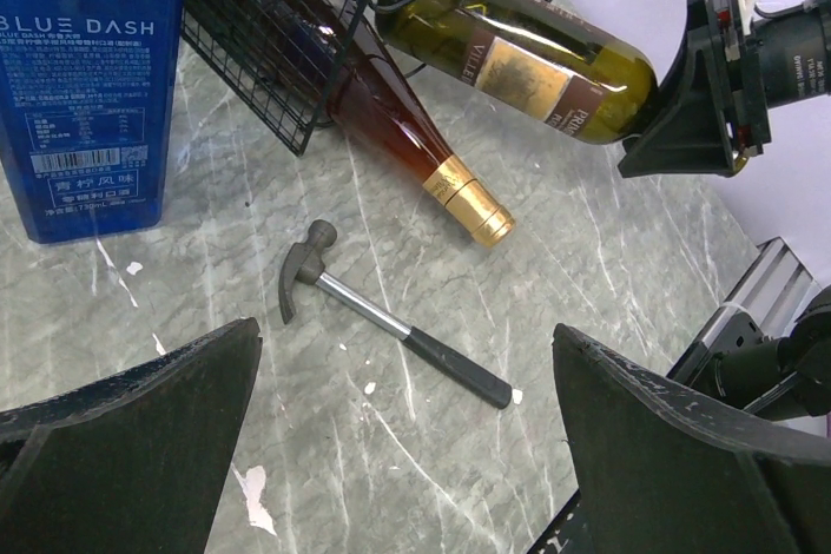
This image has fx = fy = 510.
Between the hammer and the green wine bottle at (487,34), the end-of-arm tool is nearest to the hammer.
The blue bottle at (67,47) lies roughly 0.139 meters from the fingertips.
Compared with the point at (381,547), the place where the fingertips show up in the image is higher.
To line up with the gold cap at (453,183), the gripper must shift right.
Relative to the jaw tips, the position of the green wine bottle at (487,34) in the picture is higher.
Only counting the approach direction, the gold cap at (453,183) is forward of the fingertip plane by 0.171 meters.
